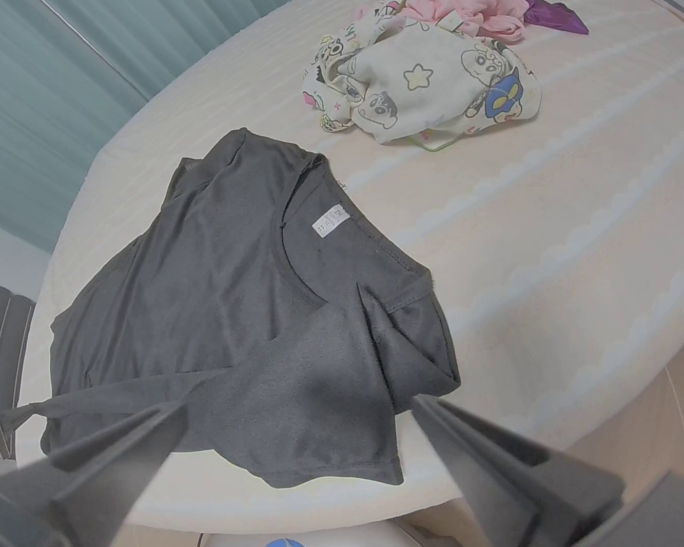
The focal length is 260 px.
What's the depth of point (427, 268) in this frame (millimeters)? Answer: 190 mm.
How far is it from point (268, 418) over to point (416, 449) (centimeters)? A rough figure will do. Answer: Looks like 10 cm.
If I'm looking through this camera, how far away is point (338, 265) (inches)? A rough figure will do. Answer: Approximately 9 in.
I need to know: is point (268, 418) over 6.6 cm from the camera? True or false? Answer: true
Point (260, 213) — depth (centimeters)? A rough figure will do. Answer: Approximately 27 cm.
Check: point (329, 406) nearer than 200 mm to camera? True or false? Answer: true
